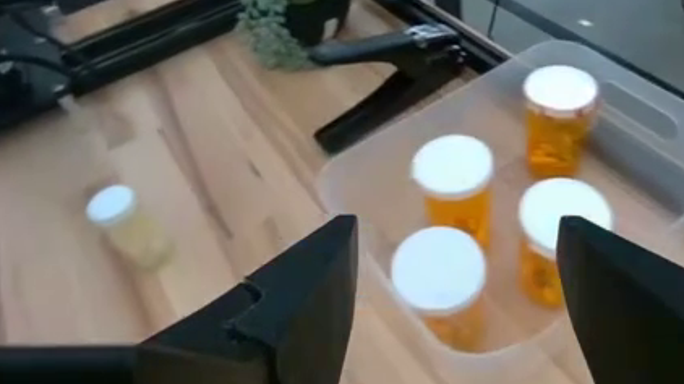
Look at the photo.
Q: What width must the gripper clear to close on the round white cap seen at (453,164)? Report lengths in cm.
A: Somewhere near 4.4 cm.
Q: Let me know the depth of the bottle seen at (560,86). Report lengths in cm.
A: Roughly 33.3 cm.
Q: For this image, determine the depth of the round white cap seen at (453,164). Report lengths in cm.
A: The round white cap seen at (453,164) sits about 29.1 cm away.
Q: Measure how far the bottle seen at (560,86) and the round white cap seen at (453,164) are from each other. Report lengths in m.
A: Approximately 0.095 m.
